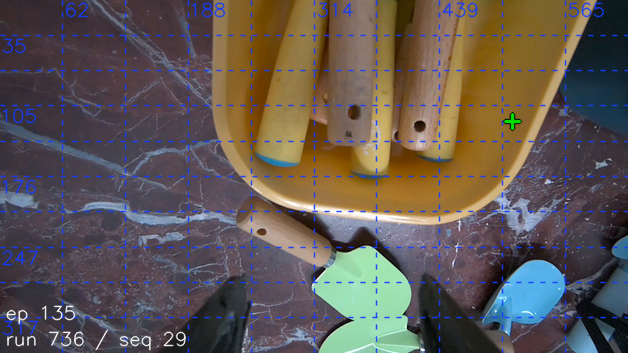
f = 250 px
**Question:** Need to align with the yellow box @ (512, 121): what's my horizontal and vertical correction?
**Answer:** right by 0.104 m, then up by 0.038 m

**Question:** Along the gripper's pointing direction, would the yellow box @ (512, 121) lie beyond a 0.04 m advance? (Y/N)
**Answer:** Y

